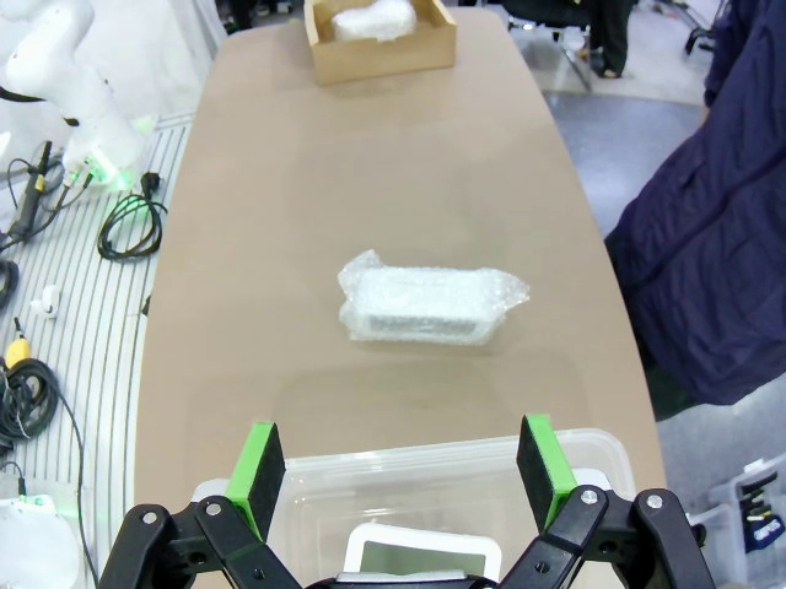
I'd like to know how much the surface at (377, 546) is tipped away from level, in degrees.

1

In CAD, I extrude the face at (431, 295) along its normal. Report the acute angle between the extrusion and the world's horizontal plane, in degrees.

86

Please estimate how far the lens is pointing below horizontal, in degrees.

63

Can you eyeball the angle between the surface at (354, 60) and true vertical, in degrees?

0

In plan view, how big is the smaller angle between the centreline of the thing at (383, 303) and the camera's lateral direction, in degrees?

10

